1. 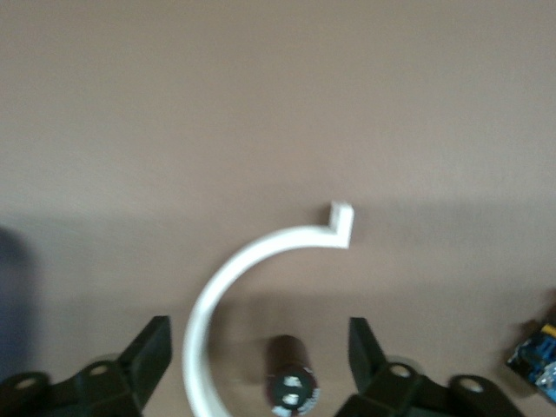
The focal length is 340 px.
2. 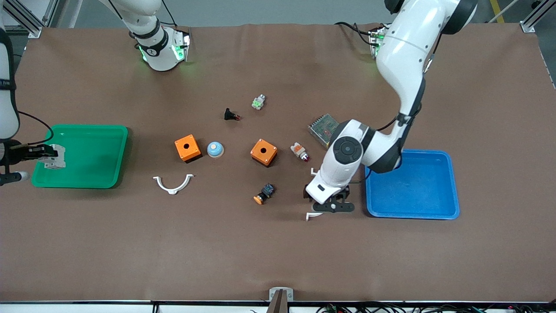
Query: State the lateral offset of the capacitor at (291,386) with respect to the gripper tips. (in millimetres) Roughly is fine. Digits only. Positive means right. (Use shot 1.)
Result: +16
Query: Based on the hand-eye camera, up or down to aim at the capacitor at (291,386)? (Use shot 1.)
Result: down
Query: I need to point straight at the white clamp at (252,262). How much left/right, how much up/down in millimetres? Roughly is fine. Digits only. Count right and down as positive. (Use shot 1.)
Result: (-7, -28)
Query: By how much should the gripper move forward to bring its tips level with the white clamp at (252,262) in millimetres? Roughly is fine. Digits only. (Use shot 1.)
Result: 45
